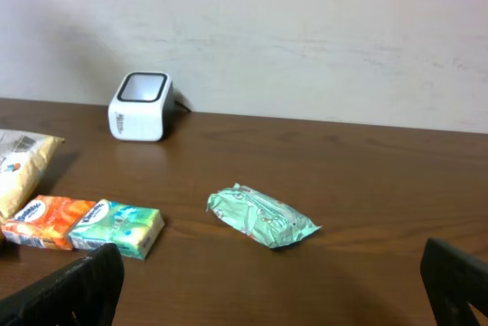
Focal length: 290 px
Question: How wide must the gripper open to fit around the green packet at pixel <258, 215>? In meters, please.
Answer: 0.047 m

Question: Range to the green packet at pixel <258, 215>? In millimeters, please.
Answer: 308 mm

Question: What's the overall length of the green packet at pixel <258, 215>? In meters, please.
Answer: 0.105 m

